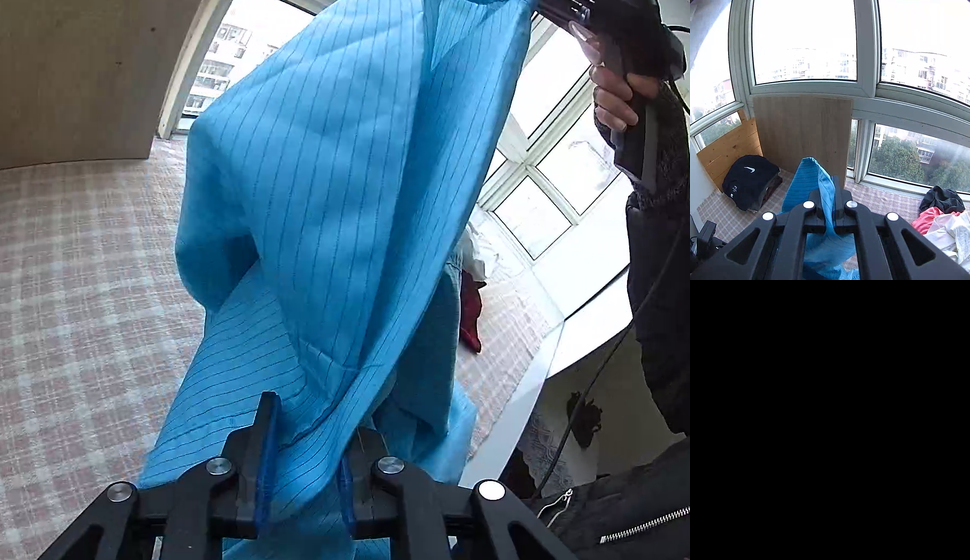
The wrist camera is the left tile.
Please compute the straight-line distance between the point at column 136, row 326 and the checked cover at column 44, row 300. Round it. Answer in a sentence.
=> The estimated distance from the checked cover at column 44, row 300 to the point at column 136, row 326 is 10 cm.
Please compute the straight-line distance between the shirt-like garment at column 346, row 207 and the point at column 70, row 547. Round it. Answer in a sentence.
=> The estimated distance from the point at column 70, row 547 to the shirt-like garment at column 346, row 207 is 11 cm.
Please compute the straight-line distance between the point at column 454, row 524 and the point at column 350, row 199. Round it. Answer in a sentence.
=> The estimated distance from the point at column 350, row 199 to the point at column 454, row 524 is 9 cm.
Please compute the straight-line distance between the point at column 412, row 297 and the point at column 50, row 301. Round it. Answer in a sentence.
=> The estimated distance from the point at column 50, row 301 to the point at column 412, row 297 is 32 cm.
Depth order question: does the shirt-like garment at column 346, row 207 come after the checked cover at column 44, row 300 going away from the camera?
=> no
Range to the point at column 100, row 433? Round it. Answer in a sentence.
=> The point at column 100, row 433 lies at roughly 19 cm from the camera.
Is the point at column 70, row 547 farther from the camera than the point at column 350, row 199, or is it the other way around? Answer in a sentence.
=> Between the point at column 70, row 547 and the point at column 350, row 199, the more distant from the lens is the point at column 350, row 199.
